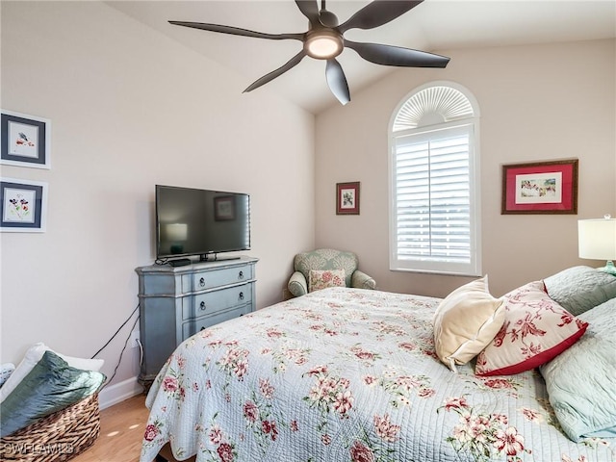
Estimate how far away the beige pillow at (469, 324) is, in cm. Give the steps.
Edges: (435, 353), (502, 299)
True size ≈ 34.5 cm
Size in the image = √((502 - 435)² + (353 - 299)²) = 86 px
Focal length ≈ 310 px
Distance = focal length × true size / size in the image = 310 × 34.5 / 86 = 124.4 cm
